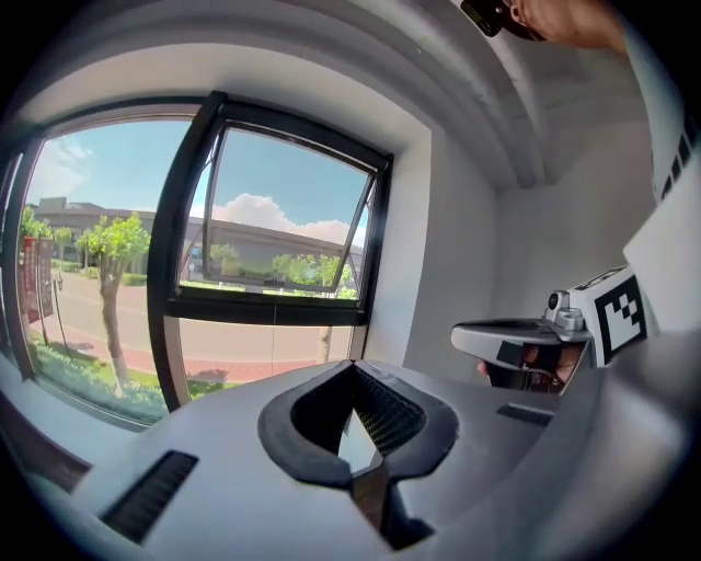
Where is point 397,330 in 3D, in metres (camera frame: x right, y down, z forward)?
(0.184, 0.203, 0.646)

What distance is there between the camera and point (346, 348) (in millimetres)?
895

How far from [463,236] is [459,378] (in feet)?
3.140

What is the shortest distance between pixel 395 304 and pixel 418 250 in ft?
0.776

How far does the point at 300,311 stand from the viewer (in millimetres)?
671

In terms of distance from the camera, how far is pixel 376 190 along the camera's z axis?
0.795m

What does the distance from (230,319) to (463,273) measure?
1.076 meters

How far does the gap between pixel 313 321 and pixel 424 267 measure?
0.506 metres

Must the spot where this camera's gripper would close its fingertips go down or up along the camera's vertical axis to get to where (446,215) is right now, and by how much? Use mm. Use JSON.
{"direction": "up", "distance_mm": 337}

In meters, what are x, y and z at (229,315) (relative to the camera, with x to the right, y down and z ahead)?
(-0.463, 0.130, 0.538)

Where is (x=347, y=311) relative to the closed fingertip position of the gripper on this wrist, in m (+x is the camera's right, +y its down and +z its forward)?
(-0.027, 0.094, 0.667)

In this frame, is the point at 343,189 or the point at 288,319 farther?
the point at 343,189

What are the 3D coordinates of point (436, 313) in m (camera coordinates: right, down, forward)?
(0.365, 0.144, 0.662)

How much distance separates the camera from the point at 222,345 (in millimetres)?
595

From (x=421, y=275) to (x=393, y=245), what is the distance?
20.7 cm

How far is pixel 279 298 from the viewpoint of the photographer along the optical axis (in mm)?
647

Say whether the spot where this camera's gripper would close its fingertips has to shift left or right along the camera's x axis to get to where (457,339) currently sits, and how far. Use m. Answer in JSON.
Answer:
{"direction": "right", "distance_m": 0.094}

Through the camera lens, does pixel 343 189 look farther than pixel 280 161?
Yes

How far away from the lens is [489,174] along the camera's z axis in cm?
90.6

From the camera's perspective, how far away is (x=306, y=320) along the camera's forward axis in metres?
0.685

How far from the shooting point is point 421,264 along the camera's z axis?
1.911ft

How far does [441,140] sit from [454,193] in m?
0.270

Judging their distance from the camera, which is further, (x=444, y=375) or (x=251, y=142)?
(x=444, y=375)

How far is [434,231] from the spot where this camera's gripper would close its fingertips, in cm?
63.3

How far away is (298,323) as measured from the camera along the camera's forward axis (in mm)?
672
